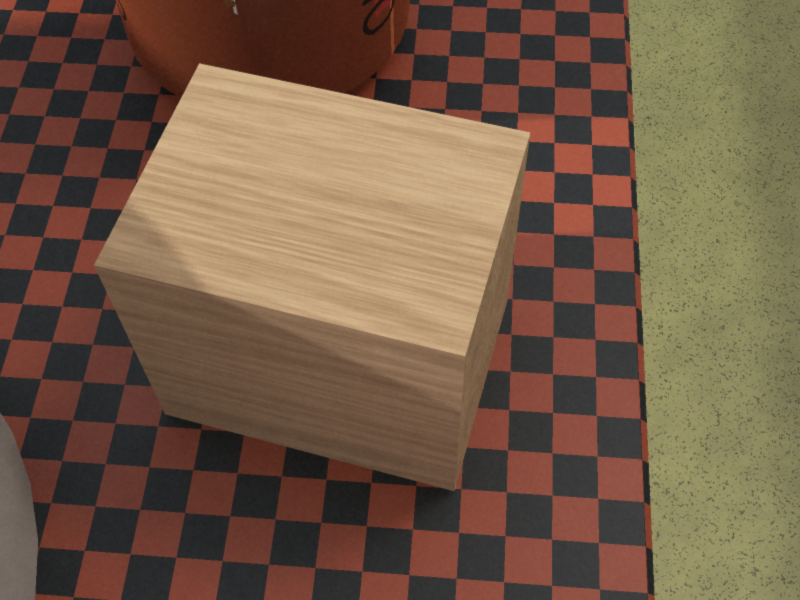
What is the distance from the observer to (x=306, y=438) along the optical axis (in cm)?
24.1

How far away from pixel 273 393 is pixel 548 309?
0.079 metres

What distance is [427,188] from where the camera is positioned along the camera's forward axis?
0.676 feet

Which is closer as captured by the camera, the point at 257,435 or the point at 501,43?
the point at 257,435

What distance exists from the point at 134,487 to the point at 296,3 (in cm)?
12.3

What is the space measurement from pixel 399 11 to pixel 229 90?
0.093 meters

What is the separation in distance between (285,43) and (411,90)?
4.7cm

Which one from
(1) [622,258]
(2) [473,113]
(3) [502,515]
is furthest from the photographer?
(2) [473,113]

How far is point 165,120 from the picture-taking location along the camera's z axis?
301mm

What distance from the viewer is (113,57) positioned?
12.38 inches

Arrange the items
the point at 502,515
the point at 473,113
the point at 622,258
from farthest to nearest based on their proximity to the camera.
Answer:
the point at 473,113 > the point at 622,258 > the point at 502,515

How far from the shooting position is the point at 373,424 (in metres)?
0.223

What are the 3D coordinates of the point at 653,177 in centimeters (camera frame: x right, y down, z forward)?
(32.1, -15.5, 134.1)

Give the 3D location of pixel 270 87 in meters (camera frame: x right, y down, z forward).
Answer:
(-0.027, -0.044, 0.220)

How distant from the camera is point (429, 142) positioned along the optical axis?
212mm

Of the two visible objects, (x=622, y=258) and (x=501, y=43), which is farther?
(x=501, y=43)

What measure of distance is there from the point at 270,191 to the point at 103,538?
91 millimetres

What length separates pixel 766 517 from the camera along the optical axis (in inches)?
43.56

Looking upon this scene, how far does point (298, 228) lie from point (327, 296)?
0.054 feet

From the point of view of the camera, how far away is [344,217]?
203 mm

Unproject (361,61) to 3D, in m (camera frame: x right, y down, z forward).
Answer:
(-0.011, -0.066, 0.293)

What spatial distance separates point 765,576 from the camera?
1074 mm
